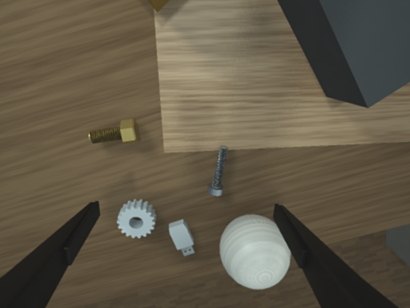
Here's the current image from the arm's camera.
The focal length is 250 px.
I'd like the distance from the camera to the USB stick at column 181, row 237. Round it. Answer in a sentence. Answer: That's 26 cm.
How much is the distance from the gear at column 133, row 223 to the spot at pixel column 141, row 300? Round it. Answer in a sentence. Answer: The distance is about 147 cm.
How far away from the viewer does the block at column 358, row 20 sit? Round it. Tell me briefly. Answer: Approximately 16 cm.
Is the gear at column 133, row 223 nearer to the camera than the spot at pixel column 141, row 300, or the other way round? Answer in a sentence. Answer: The gear at column 133, row 223 is closer.
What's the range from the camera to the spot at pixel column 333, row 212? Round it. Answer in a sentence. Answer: The camera is 28 cm from the spot at pixel column 333, row 212.
